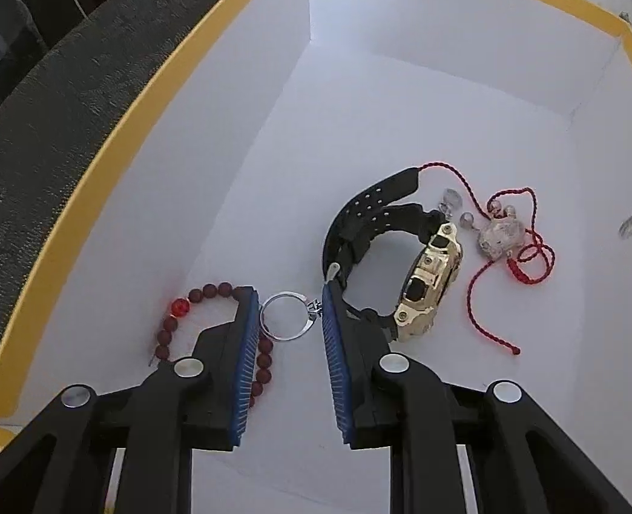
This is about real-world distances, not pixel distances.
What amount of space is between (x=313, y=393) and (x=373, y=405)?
0.106 m

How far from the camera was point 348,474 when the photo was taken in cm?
16.1

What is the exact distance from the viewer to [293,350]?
7.19 inches

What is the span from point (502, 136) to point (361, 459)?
8.94 inches

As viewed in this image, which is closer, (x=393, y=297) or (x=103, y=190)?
(x=103, y=190)

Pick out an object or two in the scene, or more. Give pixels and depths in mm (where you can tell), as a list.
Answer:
- dark red bead bracelet (187, 301)
- stone charm (502, 237): 200 mm
- silver ring (287, 316)

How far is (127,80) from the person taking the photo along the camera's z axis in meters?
0.253

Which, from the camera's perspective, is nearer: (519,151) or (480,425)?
(480,425)

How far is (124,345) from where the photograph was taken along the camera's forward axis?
0.144m

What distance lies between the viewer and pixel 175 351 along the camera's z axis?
17.8cm

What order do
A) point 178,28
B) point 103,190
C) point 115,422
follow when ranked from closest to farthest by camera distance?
point 115,422 < point 103,190 < point 178,28

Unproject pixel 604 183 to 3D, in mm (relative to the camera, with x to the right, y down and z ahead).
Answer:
(197, -40, 193)

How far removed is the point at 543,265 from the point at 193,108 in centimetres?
21.5

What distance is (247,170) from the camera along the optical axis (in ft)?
0.719

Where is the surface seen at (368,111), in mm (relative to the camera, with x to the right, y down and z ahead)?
(37, -98, 239)

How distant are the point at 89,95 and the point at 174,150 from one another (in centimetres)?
19.1

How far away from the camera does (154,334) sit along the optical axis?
6.78 inches

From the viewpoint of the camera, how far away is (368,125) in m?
0.235
